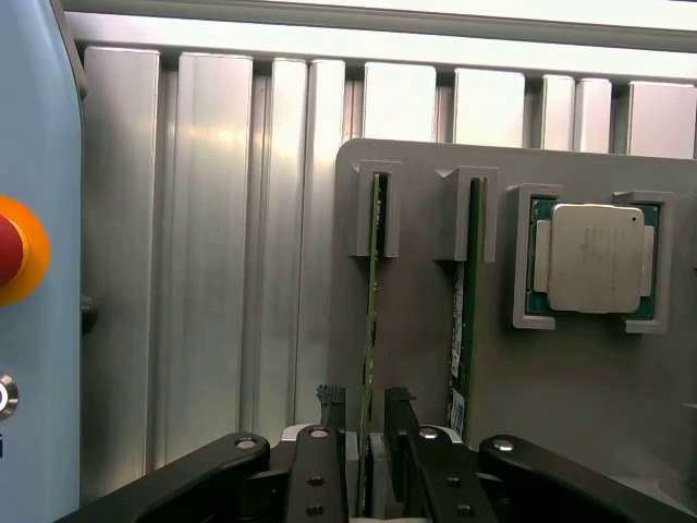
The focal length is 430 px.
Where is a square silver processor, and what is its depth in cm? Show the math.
Position in the image: (596, 242)
Endpoints: (593, 313), (598, 205)
Size in pixels = √((598 − 593)² + (313 − 205)²) = 108 px
True size ≈ 4.3 cm
Depth = focal length × true size / size in pixels = 430 × 4.3 / 108 = 17.1 cm
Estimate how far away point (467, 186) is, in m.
0.158
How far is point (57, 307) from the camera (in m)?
0.146
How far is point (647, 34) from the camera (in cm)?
19.3
